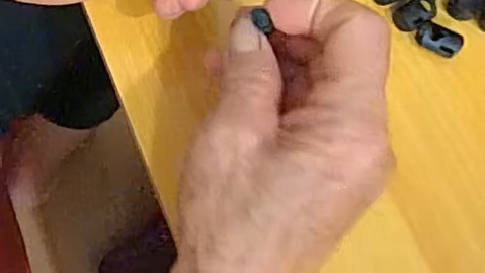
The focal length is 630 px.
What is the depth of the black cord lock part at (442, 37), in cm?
31.1
